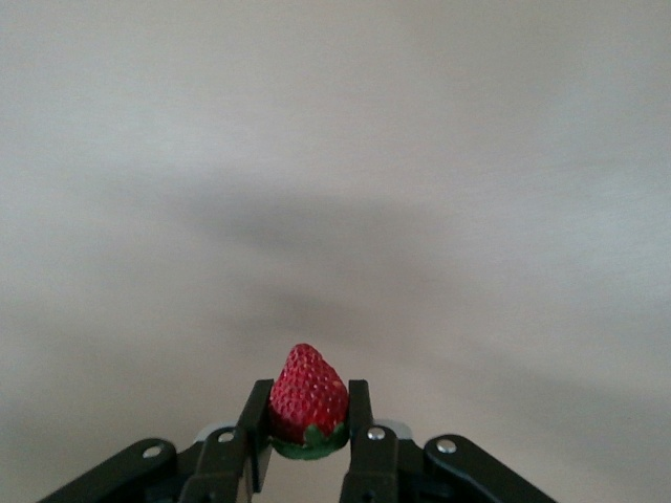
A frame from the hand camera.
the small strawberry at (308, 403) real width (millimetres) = 27
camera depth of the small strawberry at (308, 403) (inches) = 5.3
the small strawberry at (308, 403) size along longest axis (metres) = 0.039
